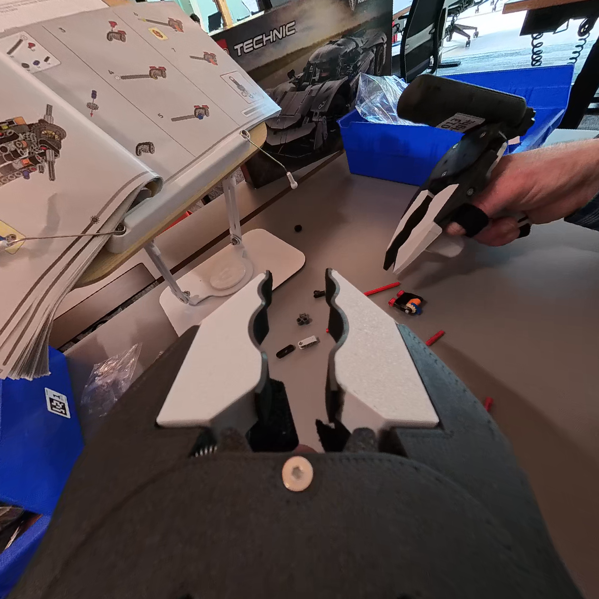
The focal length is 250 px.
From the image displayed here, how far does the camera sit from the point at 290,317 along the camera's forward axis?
1.122 ft

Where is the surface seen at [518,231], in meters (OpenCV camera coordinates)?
(0.237, -0.074, 0.272)

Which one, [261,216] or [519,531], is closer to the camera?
[519,531]

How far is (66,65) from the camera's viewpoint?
0.820ft

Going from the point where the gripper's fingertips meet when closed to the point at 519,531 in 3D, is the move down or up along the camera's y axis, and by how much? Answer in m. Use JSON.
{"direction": "down", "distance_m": 0.057}

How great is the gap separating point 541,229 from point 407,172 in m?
0.216

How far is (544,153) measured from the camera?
0.232m

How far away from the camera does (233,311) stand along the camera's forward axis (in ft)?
0.328

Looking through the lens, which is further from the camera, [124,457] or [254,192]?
[254,192]

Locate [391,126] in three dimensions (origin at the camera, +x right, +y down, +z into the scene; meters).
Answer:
(0.147, -0.277, 0.403)

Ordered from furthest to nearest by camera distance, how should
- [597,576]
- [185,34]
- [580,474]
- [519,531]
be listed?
[185,34], [580,474], [597,576], [519,531]

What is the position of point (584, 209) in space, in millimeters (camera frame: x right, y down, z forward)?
(275, -87, 243)

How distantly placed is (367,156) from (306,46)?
0.236 meters

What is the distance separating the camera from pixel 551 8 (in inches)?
39.92

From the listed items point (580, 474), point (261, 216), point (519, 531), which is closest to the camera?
point (519, 531)

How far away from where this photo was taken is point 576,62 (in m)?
1.784

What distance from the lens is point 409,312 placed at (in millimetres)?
292

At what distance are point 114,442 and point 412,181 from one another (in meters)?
0.524

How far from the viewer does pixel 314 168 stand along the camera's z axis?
1.990ft

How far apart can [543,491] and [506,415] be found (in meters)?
0.052

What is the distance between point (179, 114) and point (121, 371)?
328 mm

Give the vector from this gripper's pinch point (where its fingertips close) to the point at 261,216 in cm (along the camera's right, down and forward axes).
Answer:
(-8.0, -15.8, 37.6)

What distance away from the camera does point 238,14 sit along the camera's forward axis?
437.5 centimetres

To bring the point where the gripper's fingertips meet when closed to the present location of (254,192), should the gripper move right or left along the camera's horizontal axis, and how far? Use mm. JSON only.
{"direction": "left", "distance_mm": 108}

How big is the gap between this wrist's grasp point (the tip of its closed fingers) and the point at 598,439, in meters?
0.263

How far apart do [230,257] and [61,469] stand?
33.6 cm

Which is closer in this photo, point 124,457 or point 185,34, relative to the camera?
point 124,457
